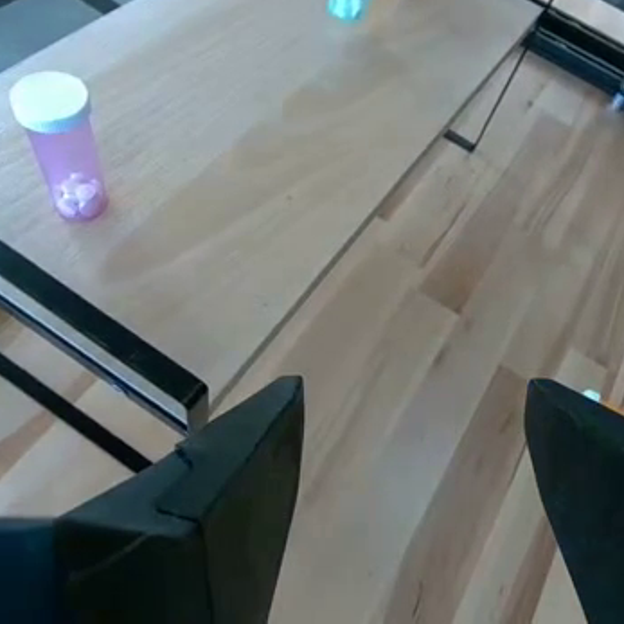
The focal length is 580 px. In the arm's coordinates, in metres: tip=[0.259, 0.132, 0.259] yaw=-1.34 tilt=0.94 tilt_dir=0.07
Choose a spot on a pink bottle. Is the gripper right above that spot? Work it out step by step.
Pink bottle: at (47, 94)
Going straight down, the gripper lands at: (292, 592)
Gap right in the picture: about -0.120 m
Gap up in the picture: about 0.138 m
Picture right, in the arm's axes = (cos(yaw), sin(yaw)) = (cos(-1.34), sin(-1.34)) = (0.229, -0.973)
Picture up, in the arm's axes = (-sin(yaw), cos(yaw)) = (0.973, 0.229)
Move = gap right * picture right + gap up * picture up = -0.120 * (0.229, -0.973) + 0.138 * (0.973, 0.229) = (0.107, 0.148) m
New position = tip + move = (0.259, 0.132) + (0.107, 0.148) = (0.366, 0.280) m
Distance to move = sqrt(0.107^2 + 0.148^2) = 0.183 m
Lined up (within 0.02 m)? 0.183 >= 0.02, so no
